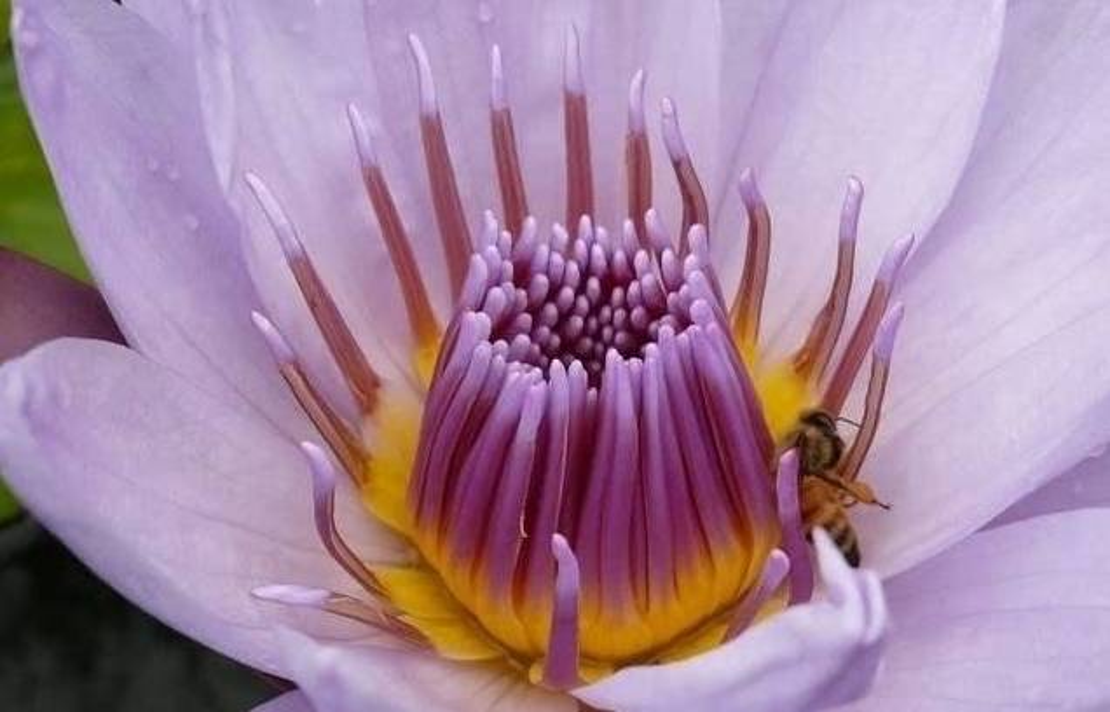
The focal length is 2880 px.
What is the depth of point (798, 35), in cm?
24.1
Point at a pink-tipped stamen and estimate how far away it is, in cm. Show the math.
Location: (440, 175)
Edge pixels: (412, 35), (461, 287)
Apparent span = √((461 - 412)² + (287 - 35)²) = 257 px
Physical span ≈ 2.1 cm
Distance = focal length × physical span / apparent span = 2880 × 2.1 / 257 = 23.5 cm
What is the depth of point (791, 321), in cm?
24.6
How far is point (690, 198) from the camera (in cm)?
23.6
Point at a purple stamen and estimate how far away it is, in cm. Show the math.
Location: (564, 620)
Edge pixels: (561, 688), (564, 538)
Apparent span = √((564 - 561)² + (688 - 538)²) = 150 px
Physical span ≈ 1.1 cm
Distance = focal length × physical span / apparent span = 2880 × 1.1 / 150 = 21.1 cm
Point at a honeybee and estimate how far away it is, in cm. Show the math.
Location: (828, 482)
Edge pixels: (807, 410), (852, 566)
Apparent span = √((852 - 807)² + (566 - 410)²) = 162 px
Physical span ≈ 1.2 cm
Distance = focal length × physical span / apparent span = 2880 × 1.2 / 162 = 21.3 cm
